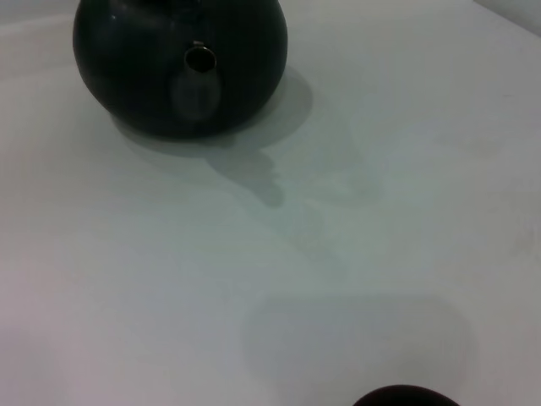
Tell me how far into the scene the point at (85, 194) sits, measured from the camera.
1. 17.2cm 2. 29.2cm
2
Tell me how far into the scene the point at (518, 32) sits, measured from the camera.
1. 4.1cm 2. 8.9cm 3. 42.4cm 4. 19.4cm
3
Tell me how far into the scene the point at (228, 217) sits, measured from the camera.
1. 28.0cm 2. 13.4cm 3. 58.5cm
1
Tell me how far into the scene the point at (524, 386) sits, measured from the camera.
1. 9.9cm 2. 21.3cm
2
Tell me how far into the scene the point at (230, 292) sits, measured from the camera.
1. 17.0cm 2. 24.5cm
2
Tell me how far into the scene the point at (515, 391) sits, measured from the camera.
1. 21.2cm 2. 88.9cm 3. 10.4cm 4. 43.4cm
1
